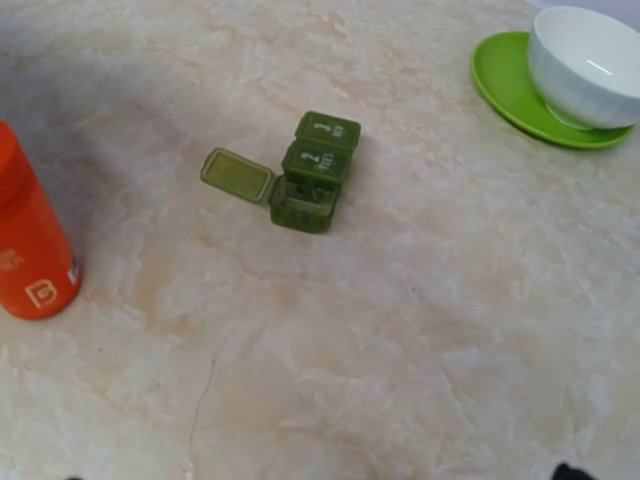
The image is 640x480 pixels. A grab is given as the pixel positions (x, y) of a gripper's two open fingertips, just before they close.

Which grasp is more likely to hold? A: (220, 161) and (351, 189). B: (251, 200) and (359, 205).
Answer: A

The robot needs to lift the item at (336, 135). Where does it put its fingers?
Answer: [[260, 155], [384, 172]]

